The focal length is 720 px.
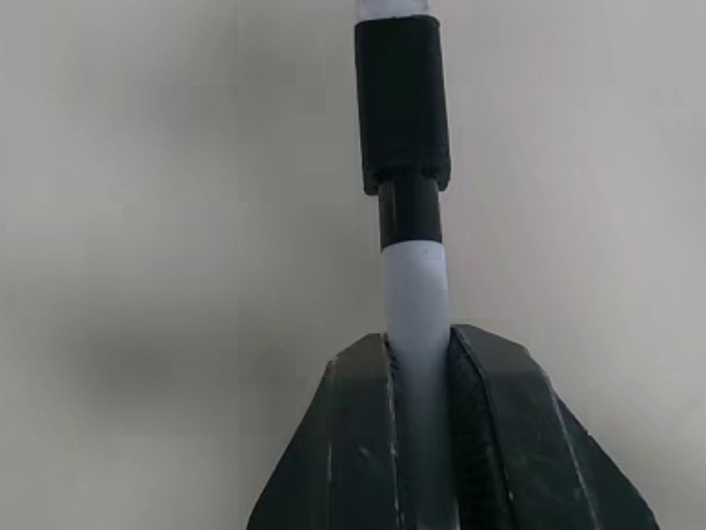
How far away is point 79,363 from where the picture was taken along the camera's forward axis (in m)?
0.126

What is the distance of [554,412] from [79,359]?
88 millimetres

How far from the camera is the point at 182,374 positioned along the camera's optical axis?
4.90 inches

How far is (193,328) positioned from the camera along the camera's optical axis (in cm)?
12.8

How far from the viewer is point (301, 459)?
69mm

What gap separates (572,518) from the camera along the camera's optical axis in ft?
0.197

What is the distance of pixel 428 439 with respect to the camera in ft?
0.285

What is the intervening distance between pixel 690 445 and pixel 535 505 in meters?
0.088

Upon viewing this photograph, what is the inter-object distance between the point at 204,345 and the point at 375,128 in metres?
0.051

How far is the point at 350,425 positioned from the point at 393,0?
65mm

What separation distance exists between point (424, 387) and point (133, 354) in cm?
6.0

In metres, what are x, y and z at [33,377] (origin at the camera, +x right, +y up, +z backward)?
(-0.056, -0.020, -0.125)

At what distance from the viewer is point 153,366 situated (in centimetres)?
12.5

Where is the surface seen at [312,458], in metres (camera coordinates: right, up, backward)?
(-0.004, -0.019, -0.068)

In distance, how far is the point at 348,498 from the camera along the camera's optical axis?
2.44 inches

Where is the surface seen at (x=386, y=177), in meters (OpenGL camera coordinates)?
(0.005, 0.012, -0.100)

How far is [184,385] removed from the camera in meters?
0.124
